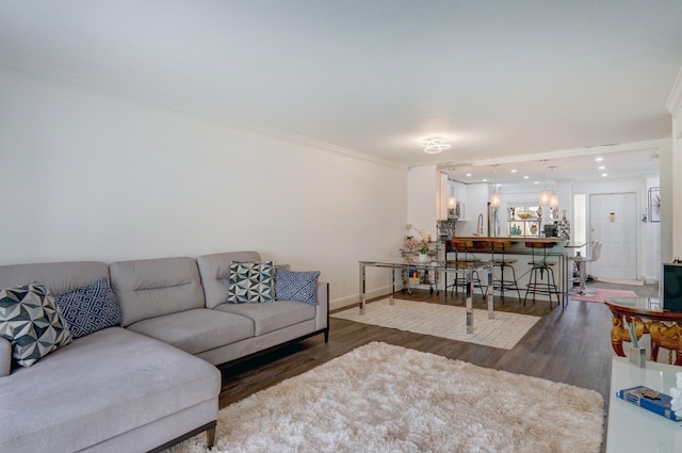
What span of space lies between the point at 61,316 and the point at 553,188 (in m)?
10.5

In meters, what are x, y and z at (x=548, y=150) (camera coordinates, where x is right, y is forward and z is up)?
(3.30, 5.94, 1.21)

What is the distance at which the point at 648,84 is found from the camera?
318cm

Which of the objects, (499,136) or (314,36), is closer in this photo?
(314,36)

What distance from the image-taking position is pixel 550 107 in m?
3.76

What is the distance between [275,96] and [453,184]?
7104 mm

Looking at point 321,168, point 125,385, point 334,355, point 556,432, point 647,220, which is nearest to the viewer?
point 125,385

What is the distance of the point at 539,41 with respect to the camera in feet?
7.91

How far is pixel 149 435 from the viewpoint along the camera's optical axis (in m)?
1.84

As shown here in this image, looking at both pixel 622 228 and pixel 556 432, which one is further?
pixel 622 228

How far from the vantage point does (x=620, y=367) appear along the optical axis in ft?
7.39

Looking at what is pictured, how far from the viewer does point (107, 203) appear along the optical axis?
326cm

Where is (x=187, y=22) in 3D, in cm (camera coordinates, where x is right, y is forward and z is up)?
(-91, 221, 121)

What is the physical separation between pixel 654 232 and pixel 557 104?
685cm

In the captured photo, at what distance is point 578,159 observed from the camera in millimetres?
6367

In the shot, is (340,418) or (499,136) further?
(499,136)

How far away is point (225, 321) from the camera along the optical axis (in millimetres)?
3029

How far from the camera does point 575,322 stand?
4.89 metres

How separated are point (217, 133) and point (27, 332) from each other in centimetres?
265

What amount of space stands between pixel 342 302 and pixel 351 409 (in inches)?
130

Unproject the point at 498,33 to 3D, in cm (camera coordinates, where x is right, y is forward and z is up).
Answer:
(98, 232, 120)

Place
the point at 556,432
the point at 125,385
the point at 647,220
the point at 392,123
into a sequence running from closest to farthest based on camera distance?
the point at 125,385 < the point at 556,432 < the point at 392,123 < the point at 647,220

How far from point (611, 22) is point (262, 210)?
3.65 metres
